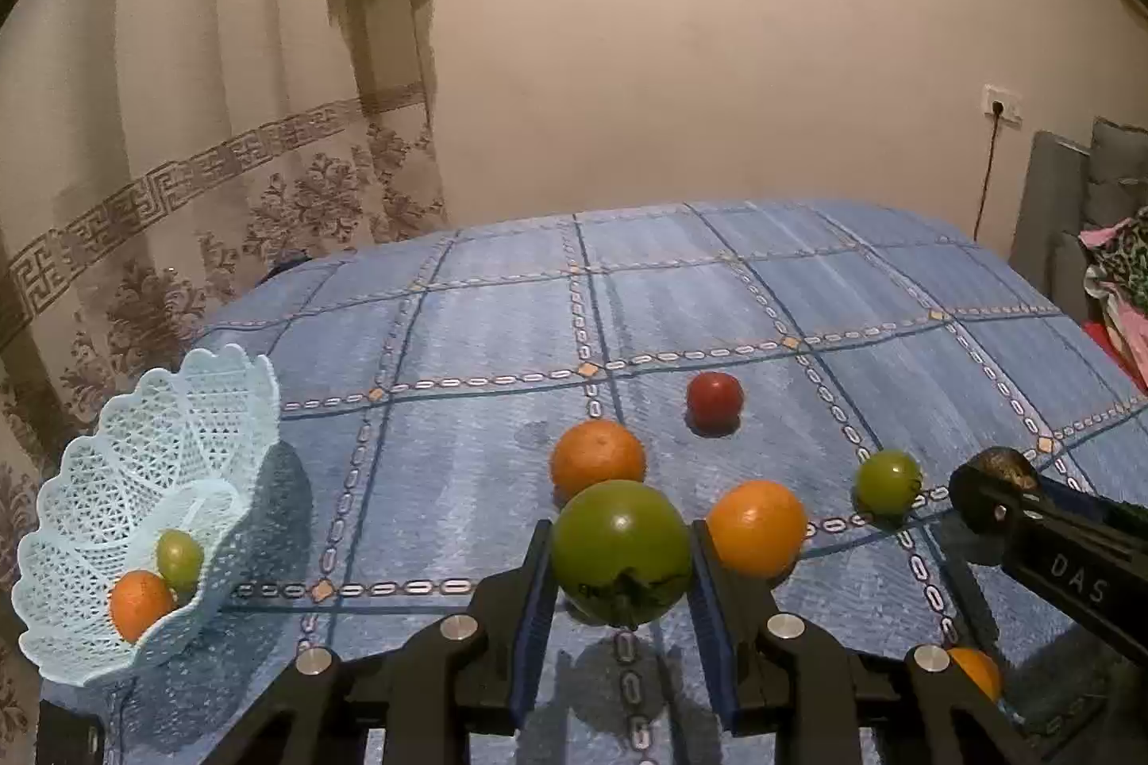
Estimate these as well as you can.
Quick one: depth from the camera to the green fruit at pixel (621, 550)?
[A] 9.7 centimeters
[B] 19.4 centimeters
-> A
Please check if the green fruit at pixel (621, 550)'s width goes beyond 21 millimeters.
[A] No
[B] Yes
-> B
